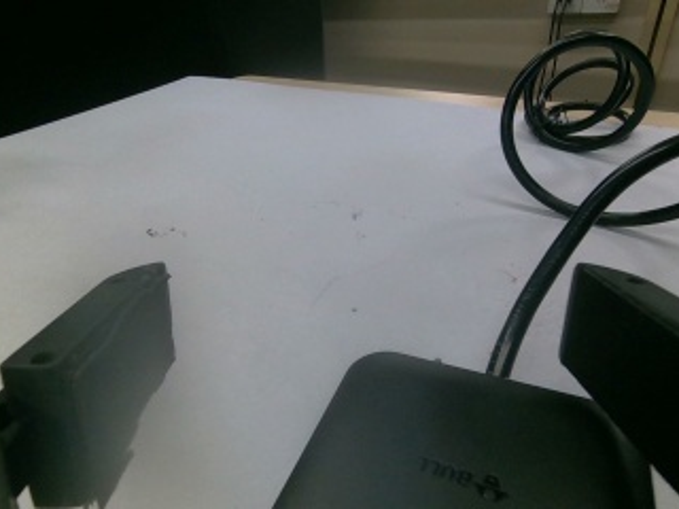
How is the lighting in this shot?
It is fairly dim, with the upper left corner almost black.
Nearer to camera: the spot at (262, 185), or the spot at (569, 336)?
spot at (569, 336)
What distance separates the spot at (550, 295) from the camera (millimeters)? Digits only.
206
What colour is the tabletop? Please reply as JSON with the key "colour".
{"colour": "white"}
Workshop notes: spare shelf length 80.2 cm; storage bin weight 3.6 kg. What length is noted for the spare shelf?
80.2 cm
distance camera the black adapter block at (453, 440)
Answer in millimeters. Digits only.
90
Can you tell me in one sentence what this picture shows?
A black block-shaped device with a thick, coiled cable sits on a white tabletop between the two dark jaws of a gripper.
